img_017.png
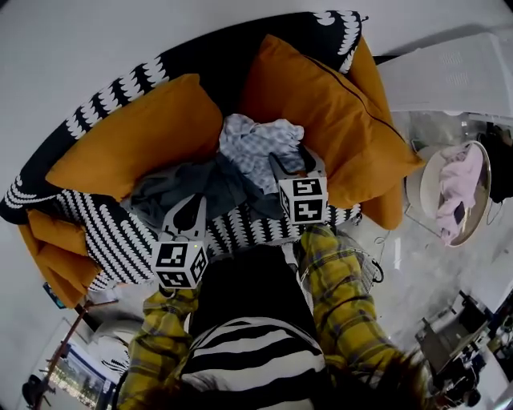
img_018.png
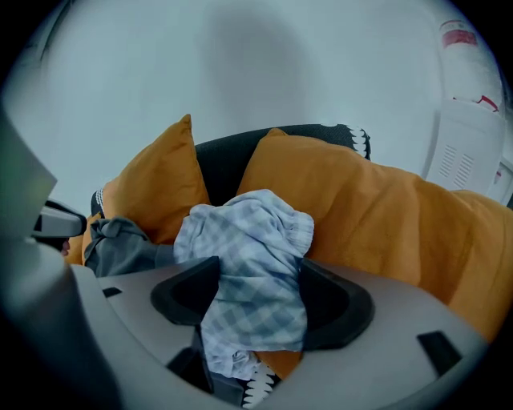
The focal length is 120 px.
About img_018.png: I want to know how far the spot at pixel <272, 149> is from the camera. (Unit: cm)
About 18.5cm
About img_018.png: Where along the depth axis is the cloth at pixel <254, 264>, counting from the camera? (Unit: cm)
About 8.0cm
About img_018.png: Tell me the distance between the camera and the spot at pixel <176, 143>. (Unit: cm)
About 17.9cm
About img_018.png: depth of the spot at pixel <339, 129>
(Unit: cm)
About 22.7cm
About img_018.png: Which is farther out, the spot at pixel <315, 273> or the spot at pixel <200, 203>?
The spot at pixel <200, 203>
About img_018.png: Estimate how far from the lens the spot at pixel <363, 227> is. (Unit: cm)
About 7.5cm
